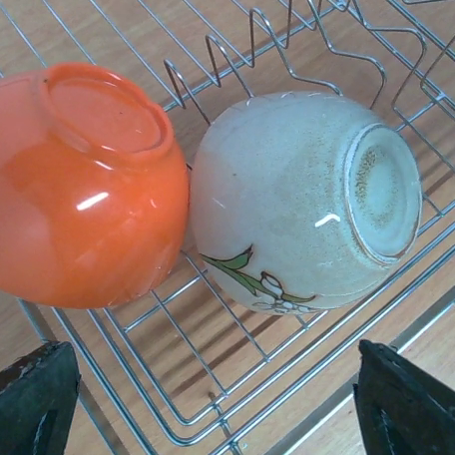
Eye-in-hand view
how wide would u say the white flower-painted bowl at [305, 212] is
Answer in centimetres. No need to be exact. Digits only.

10

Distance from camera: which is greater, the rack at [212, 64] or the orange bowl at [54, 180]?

rack

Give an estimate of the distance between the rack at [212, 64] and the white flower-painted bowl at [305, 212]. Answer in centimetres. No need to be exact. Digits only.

21

